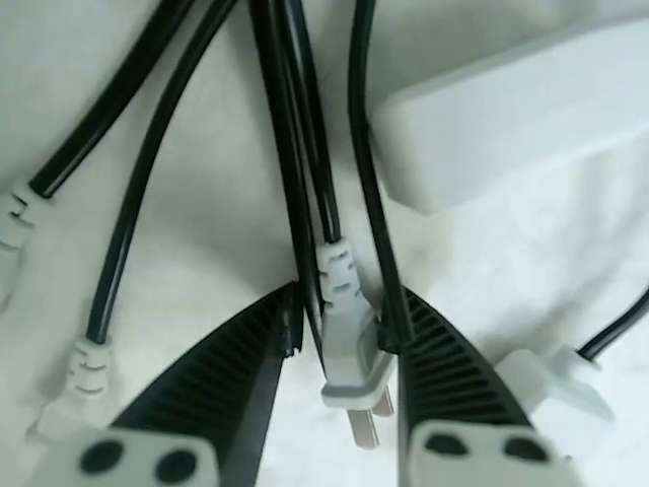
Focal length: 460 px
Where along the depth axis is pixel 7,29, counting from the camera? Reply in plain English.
It's 9.1 cm away.
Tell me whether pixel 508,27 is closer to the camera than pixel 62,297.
Yes
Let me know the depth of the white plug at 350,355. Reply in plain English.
Roughly 10.3 cm.
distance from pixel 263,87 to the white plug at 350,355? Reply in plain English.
My estimate is 6.1 cm.
